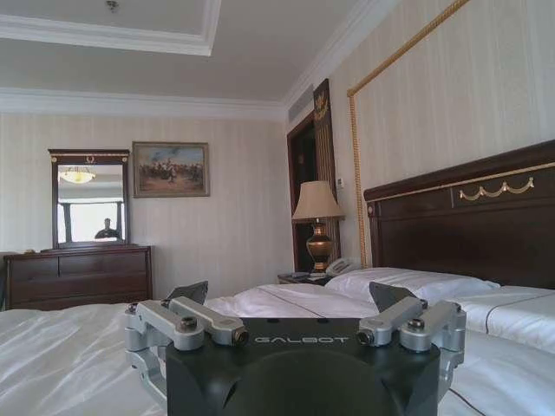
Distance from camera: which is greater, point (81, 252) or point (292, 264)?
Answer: Point (292, 264)
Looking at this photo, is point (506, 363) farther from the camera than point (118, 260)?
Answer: No
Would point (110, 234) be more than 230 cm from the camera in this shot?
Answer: Yes
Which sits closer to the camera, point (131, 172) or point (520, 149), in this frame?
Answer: Point (520, 149)
